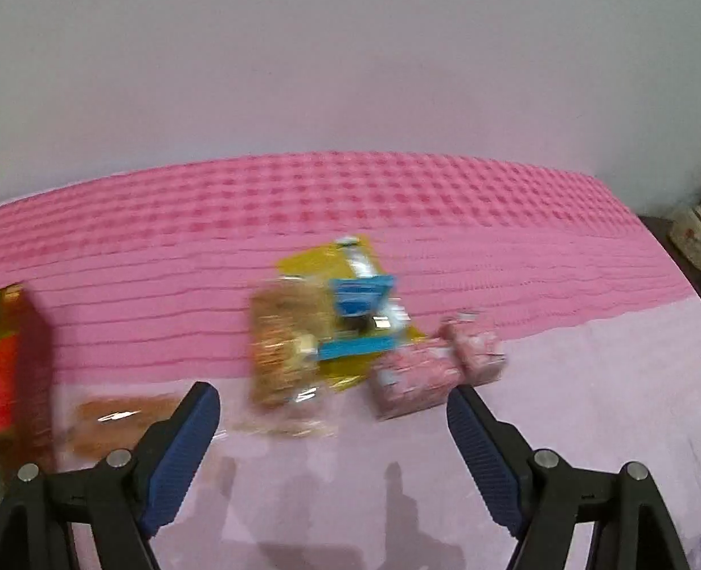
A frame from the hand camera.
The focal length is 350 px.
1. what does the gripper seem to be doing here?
it looks like it's moving in to pick up or sort the small packaged items.
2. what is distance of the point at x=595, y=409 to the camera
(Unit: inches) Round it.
8
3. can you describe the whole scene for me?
a few small packaged items are sitting on a pink and pale cloth, with a plain light wall behind them. there's a yellow and blue packet near the middle, a clear pack with brownish contents next to it, and two small pinkish packs to the right. two dark gripper fingers reach in from the bottom, and part of a reddish-brown object shows at the left edge.
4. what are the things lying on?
a pink and white cloth
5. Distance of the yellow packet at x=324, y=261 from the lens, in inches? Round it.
10
